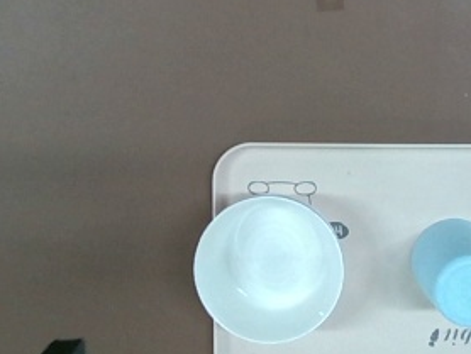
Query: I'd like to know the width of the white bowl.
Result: Roughly 4.7 inches.
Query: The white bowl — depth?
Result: The depth is 22.0 inches.
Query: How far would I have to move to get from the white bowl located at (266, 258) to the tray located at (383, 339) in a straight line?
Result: About 5.1 inches apart.
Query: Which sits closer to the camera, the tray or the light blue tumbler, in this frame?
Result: The closer one is the light blue tumbler.
